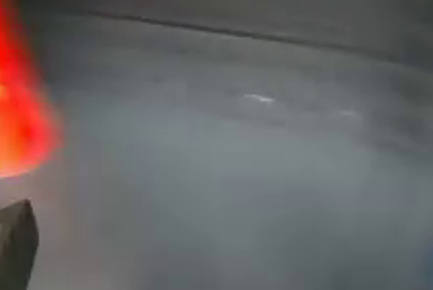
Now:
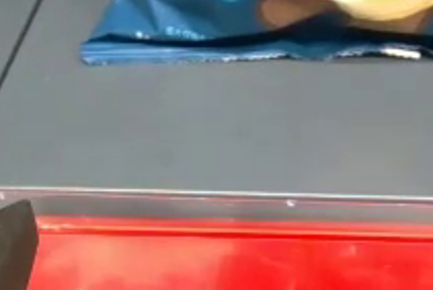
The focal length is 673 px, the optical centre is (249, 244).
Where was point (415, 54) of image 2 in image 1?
out of view
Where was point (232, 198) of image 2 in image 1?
out of view
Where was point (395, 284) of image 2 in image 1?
out of view
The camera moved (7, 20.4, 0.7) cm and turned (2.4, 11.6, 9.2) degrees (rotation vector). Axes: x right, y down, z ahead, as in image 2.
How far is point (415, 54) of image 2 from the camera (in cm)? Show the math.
In image 1: out of view, so can't triangulate
Depth ≈ 25.3 cm
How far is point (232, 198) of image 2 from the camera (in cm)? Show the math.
In image 1: out of view, so can't triangulate
Depth ≈ 20.5 cm
